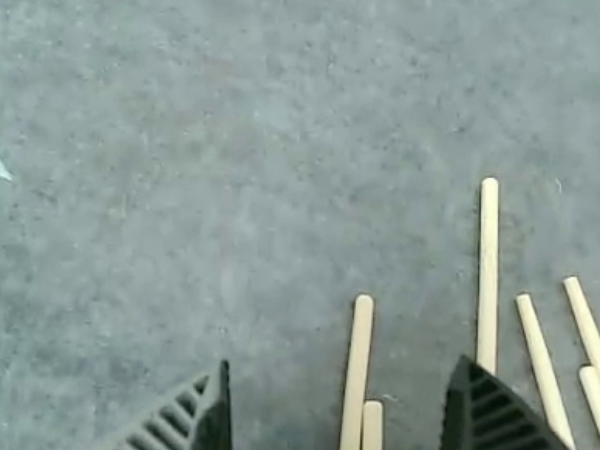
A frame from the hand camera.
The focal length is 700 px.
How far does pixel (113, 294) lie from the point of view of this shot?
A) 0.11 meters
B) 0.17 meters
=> B) 0.17 meters
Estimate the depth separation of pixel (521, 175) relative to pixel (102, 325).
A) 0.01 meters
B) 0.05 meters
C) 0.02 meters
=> B) 0.05 meters
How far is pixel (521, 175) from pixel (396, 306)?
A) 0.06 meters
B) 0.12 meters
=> A) 0.06 meters
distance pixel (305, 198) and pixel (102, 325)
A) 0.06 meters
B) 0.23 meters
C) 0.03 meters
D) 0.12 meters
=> A) 0.06 meters
